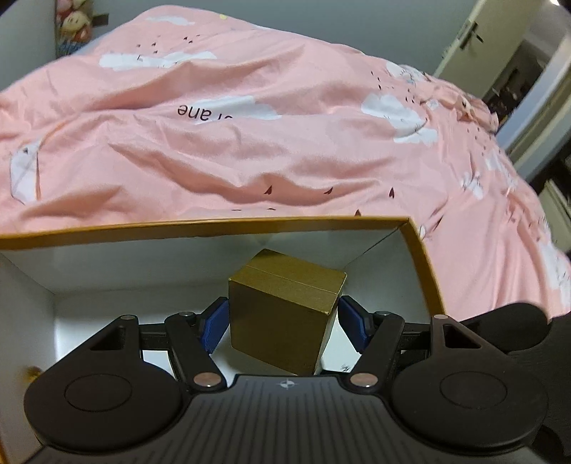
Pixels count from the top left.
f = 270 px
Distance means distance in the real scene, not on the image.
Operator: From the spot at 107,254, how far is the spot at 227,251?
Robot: About 7.7 cm.
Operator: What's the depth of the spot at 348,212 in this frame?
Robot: About 31.6 cm.
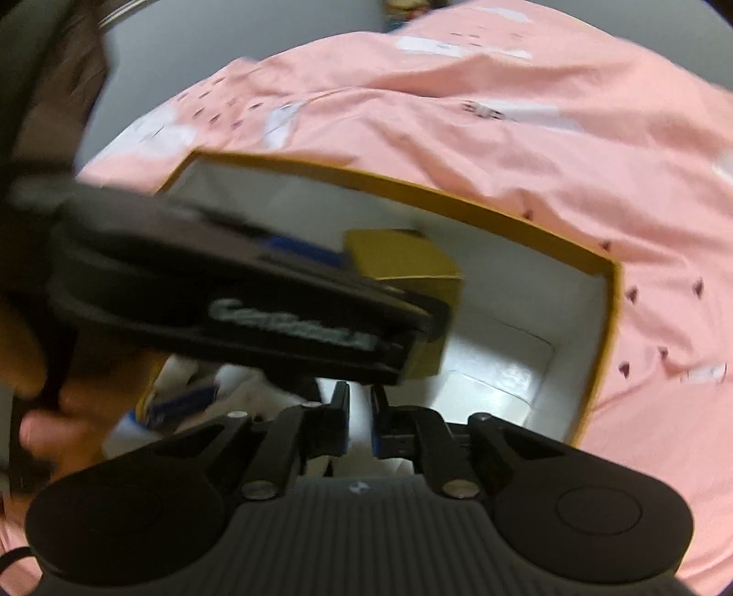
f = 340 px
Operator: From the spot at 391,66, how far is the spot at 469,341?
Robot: About 38.1 cm.
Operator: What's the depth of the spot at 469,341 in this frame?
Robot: About 21.4 cm.
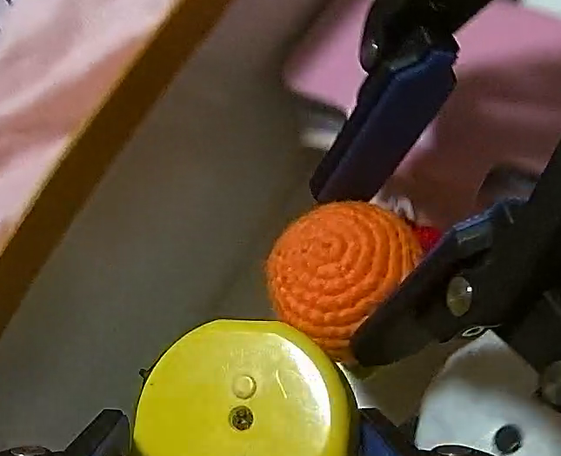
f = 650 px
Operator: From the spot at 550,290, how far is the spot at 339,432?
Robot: About 5.2 cm.
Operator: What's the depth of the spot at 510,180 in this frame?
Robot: About 15.3 cm.
